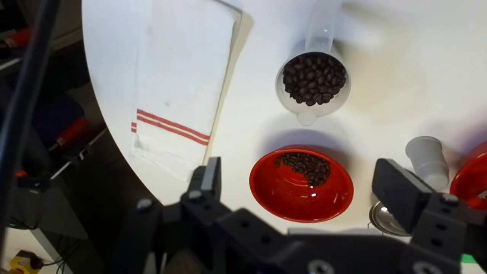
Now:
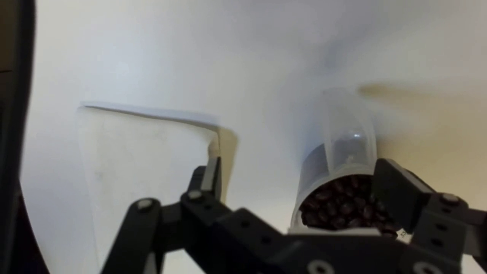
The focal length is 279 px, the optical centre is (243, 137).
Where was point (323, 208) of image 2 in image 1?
[296, 74]
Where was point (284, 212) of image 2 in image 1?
[272, 82]
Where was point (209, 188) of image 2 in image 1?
on the gripper
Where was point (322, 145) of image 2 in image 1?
[304, 38]
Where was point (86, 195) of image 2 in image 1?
[136, 44]
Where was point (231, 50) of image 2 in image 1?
out of view
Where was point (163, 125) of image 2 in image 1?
[204, 1]
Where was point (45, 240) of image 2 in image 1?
[97, 73]
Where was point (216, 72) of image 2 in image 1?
out of view
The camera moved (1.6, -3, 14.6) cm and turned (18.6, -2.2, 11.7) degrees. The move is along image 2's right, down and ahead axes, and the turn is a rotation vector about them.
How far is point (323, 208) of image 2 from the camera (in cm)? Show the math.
Same point in image 1: (296, 74)
Lens distortion: small
With the camera's turn undone = (296, 74) rotated by (-18.6, 2.2, -11.7) degrees = (301, 155)
Shift in y = 155 - 208 = -53 px
Pixels from centre = 155 - 137 = 18 px
Depth = (focal length * move down - pixels from centre * move ahead) / shift = (279 * (-3) - 18 * 14.6) / (-53) = (-837 - 262.8) / (-53) = -1099.8 / (-53) = 20.8 cm
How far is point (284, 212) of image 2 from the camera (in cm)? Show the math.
Same point in image 1: (272, 82)
Lens distortion: small
With the camera's turn undone = (272, 82) rotated by (-18.6, 2.2, -11.7) degrees = (280, 167)
Shift in y = 167 - 212 = -45 px
Pixels from centre = 167 - 137 = 30 px
Depth = (focal length * move down - pixels from centre * move ahead) / shift = (279 * (-3) - 30 * 14.6) / (-45) = (-837 - 438) / (-45) = -1275 / (-45) = 28.3 cm
